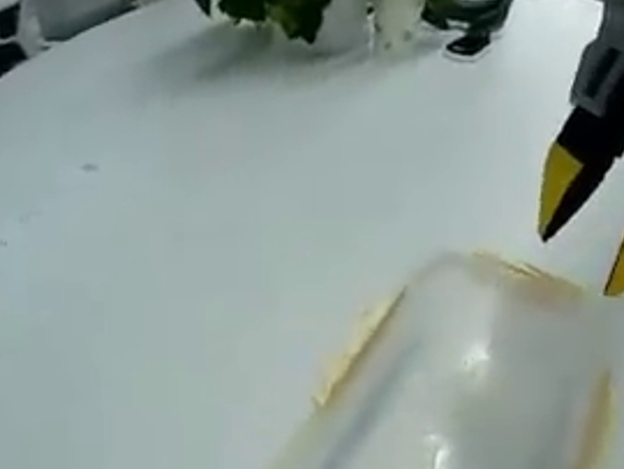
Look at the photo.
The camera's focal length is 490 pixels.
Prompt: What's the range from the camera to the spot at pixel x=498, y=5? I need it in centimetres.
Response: 74.8 cm

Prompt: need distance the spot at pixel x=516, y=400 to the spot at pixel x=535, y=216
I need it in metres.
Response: 0.183 m

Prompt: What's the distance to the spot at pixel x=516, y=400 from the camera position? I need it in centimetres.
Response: 24.7 cm

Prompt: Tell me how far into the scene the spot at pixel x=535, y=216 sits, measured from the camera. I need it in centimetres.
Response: 37.5 cm

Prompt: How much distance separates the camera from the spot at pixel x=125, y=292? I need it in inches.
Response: 13.1 in

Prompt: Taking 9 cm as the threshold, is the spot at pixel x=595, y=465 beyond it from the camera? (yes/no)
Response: yes

